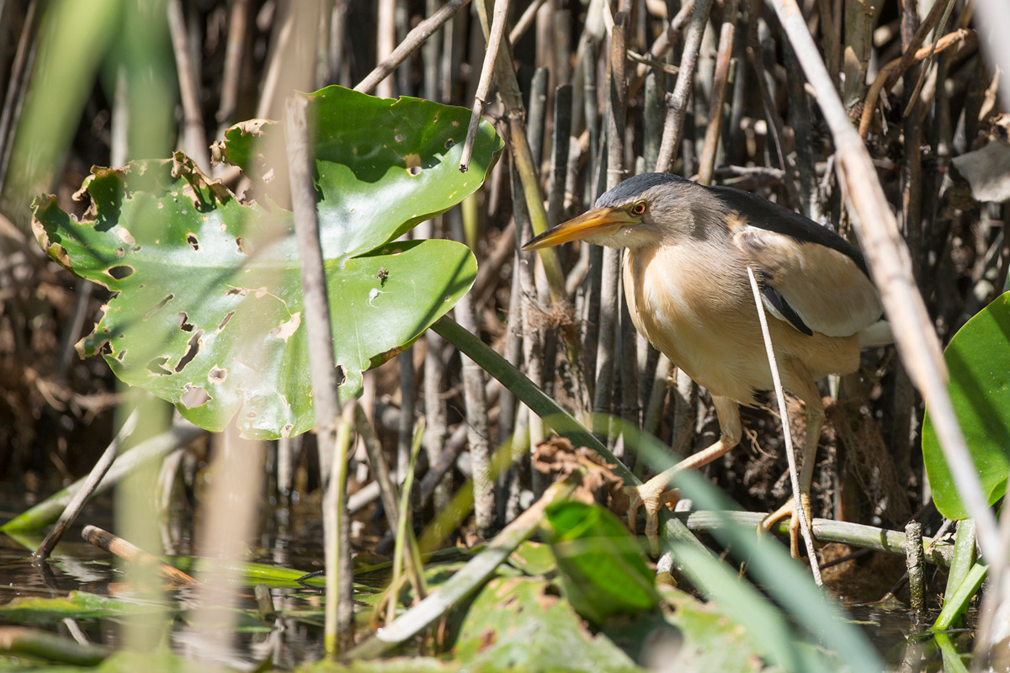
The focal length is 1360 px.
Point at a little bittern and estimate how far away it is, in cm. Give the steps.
Pixel: (722, 309)
Edges: (625, 182), (822, 421)
Size in pixels = sqrt((822 - 625)**2 + (421 - 182)**2) = 310 px
True size ~ 15.7 cm
Depth = focal length * true size / size in pixels = 1360 * 15.7 / 310 = 68.9 cm
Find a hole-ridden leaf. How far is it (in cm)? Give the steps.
Pixel: (247, 261)
Edges: (81, 341), (501, 143)
Size in pixels = sqrt((501 - 81)**2 + (341 - 143)**2) = 464 px
True size ~ 21.2 cm
Depth = focal length * true size / size in pixels = 1360 * 21.2 / 464 = 62.1 cm
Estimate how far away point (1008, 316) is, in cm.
56.6
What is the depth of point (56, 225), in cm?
62.5
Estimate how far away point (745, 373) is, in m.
0.694
